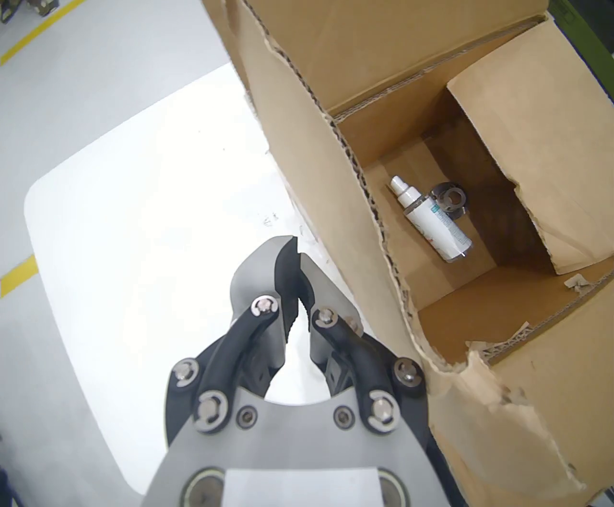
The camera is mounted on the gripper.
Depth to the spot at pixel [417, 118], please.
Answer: 269 mm, roughly.
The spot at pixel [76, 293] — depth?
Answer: Estimated at 366 mm.
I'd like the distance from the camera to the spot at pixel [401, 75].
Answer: Roughly 184 mm from the viewpoint.
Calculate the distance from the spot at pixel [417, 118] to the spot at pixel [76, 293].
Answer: Just about 576 mm.
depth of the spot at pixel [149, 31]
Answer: Depth: 402 mm.
